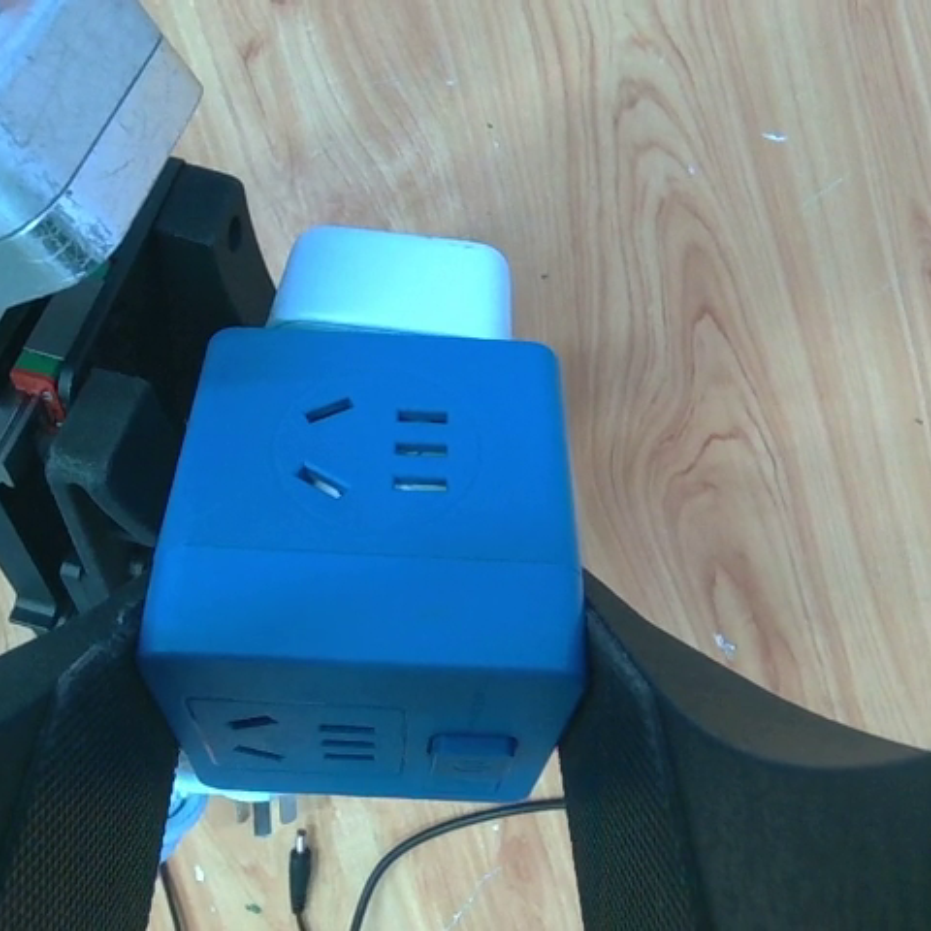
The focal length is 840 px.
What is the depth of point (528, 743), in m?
0.12
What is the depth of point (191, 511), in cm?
11.4
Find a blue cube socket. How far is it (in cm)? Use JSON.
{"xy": [365, 644], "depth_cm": 10.7}
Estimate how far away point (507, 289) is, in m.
0.15
